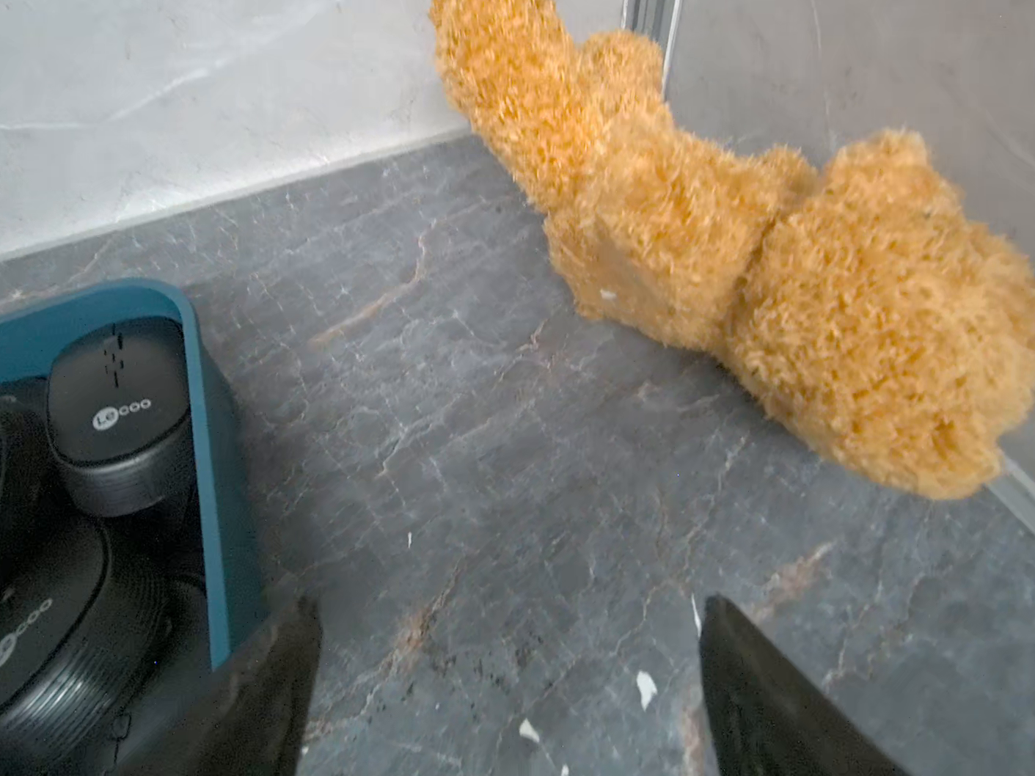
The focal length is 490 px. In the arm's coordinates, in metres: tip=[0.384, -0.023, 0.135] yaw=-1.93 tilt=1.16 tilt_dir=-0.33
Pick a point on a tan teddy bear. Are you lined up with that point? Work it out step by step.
Tan teddy bear: pixel (751, 239)
Where the gripper would land, going straight down: (533, 700)
Error right in the image ≈ 0.097 m
Error up in the image ≈ 0.144 m
Image right, in the arm's axes = (cos(yaw), sin(yaw)) = (cos(-1.93), sin(-1.93)) = (-0.352, -0.936)
Image up, in the arm's axes = (-sin(yaw), cos(yaw)) = (0.936, -0.352)
Move = error right · image right + error up · image up = 0.097 · (-0.352, -0.936) + 0.144 · (0.936, -0.352) = (0.101, -0.141) m
Goal = tip + move = (0.384, -0.023) + (0.101, -0.141) = (0.485, -0.164) m
Length of the move = √(0.101² + (-0.141)²) = 0.173 m
Lined up (within 0.02 m)? 0.173 ≥ 0.02, so no
